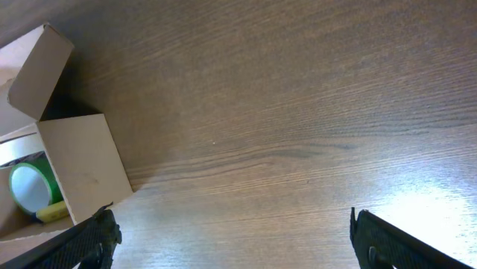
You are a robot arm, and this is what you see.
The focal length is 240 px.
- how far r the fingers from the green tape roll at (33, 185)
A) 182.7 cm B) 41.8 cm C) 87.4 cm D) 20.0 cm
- B) 41.8 cm
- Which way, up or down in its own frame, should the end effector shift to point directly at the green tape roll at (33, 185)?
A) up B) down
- B) down
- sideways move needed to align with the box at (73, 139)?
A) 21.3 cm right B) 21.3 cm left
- B) 21.3 cm left
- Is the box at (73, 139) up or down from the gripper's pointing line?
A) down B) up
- A) down
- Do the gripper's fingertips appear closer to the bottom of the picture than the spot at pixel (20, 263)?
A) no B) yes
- A) no
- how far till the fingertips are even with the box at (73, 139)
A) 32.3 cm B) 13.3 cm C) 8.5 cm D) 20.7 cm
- D) 20.7 cm
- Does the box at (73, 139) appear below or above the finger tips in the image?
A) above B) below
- A) above
